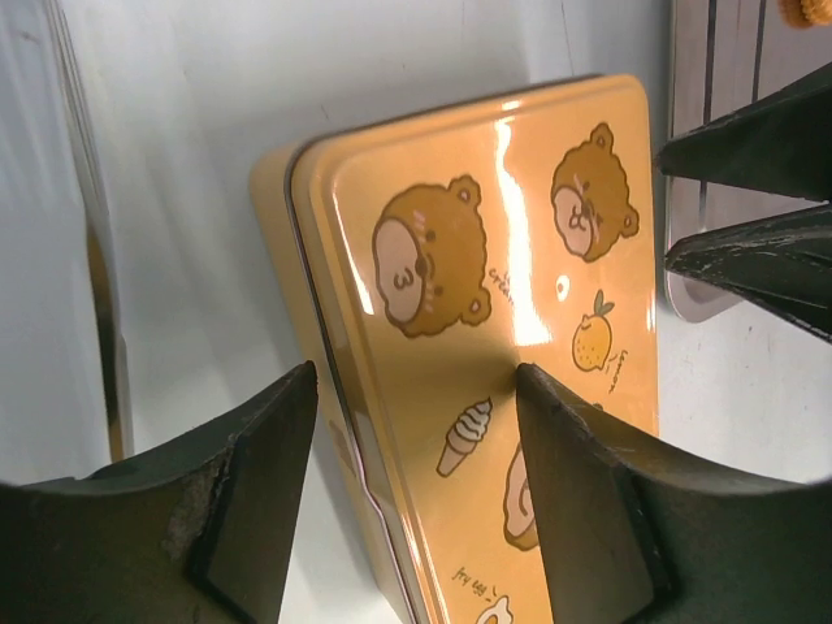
Question: Tell me the sideways offset of the rectangular yellow-orange tin box at (460, 243) relative to the end effector.
Answer: Just about 12 mm to the right.

Question: how far in front of the tool tip is the rectangular yellow-orange tin box at (460, 243), along the approach
Answer: That'd be 17 mm.

